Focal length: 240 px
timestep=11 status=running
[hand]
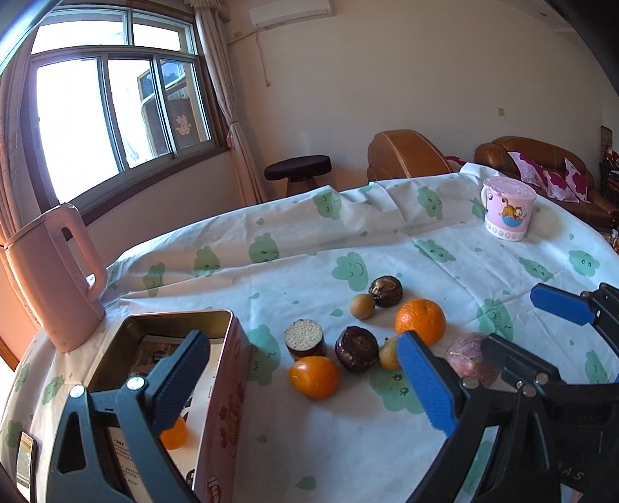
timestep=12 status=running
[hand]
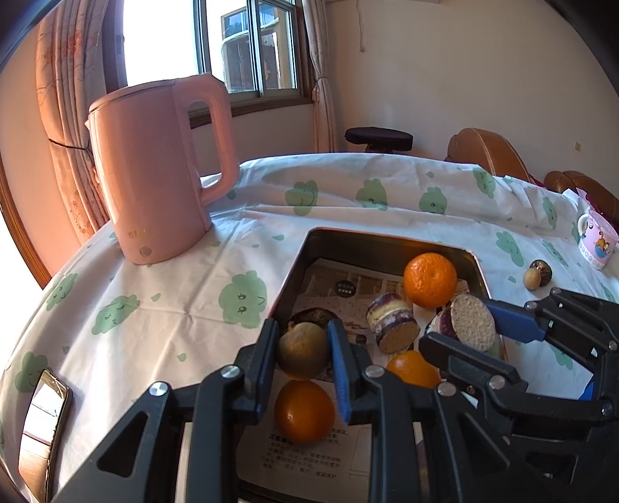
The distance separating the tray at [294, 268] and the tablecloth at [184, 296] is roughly 12 centimetres.
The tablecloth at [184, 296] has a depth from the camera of 21 centimetres.
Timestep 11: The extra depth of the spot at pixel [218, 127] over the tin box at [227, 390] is 178 centimetres.
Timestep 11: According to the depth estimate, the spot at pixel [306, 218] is 36 centimetres from the camera.
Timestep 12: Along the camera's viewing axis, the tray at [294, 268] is 17 centimetres out.
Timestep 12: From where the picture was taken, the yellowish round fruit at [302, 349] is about 10 centimetres away.
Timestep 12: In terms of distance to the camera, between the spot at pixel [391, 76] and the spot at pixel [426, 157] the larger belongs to the spot at pixel [426, 157].
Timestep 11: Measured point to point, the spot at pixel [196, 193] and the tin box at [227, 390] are 177 centimetres apart.
